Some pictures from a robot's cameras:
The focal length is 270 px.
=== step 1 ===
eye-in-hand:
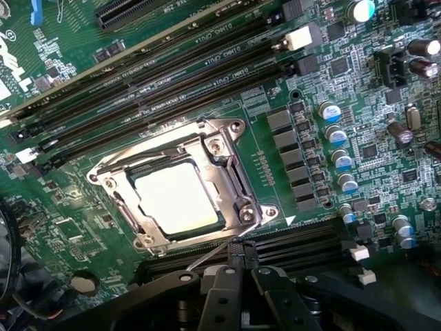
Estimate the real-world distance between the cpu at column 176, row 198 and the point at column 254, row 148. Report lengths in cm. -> Measured in 3D, the distance from the cpu at column 176, row 198 to the point at column 254, row 148 is 5.2 cm.
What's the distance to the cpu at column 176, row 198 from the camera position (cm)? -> In camera coordinates, the cpu at column 176, row 198 has a depth of 15.5 cm.
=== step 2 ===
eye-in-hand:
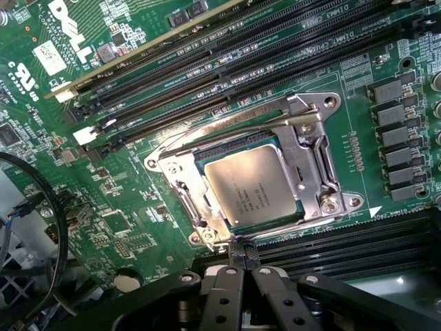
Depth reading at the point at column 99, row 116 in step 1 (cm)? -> The point at column 99, row 116 in step 1 lies at roughly 14.4 cm from the camera.
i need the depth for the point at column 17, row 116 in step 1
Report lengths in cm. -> The estimated depth of the point at column 17, row 116 in step 1 from the camera is 12.6 cm.
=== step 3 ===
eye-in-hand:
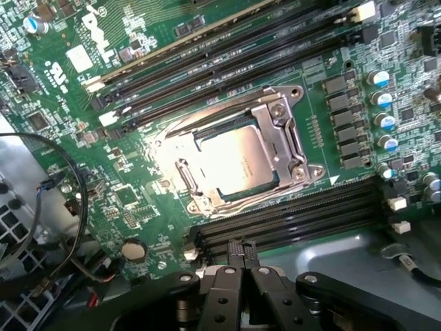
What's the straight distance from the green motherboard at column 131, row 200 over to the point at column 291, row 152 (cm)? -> The estimated distance from the point at column 291, row 152 to the green motherboard at column 131, row 200 is 12.4 cm.
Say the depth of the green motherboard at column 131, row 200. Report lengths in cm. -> The distance from the camera to the green motherboard at column 131, row 200 is 20.9 cm.
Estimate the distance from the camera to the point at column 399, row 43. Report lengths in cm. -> From the lens, the point at column 399, row 43 is about 14.5 cm away.
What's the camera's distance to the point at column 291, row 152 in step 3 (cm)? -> The point at column 291, row 152 in step 3 sits 17.2 cm from the camera.
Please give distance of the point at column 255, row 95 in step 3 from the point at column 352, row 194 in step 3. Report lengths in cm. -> The 3D distance between the point at column 255, row 95 in step 3 and the point at column 352, row 194 in step 3 comes to 9.6 cm.
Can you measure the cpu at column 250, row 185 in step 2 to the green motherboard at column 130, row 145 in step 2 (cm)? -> Straight-line distance, the cpu at column 250, row 185 in step 2 to the green motherboard at column 130, row 145 in step 2: 6.7 cm.
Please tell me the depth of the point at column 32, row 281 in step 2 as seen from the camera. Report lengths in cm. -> Seen from the camera, the point at column 32, row 281 in step 2 lies at a depth of 22.2 cm.
